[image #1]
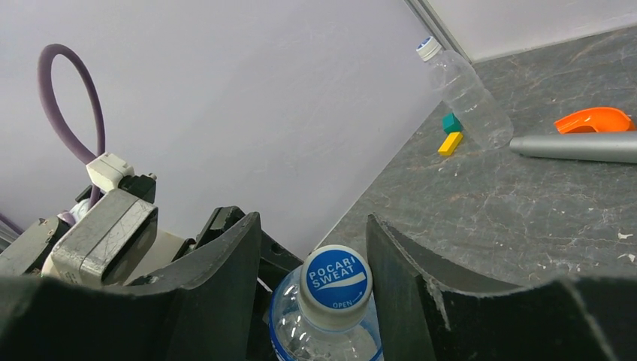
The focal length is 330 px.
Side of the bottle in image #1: right.
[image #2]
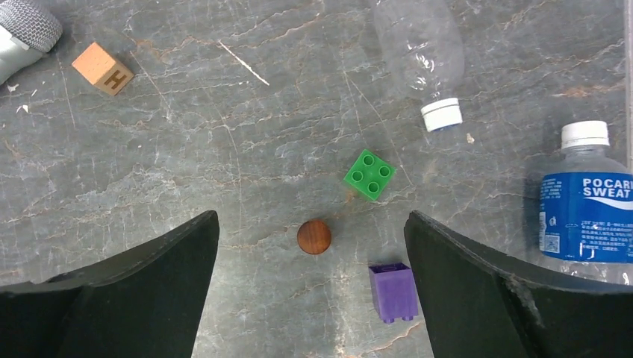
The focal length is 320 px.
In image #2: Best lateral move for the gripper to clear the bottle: left.
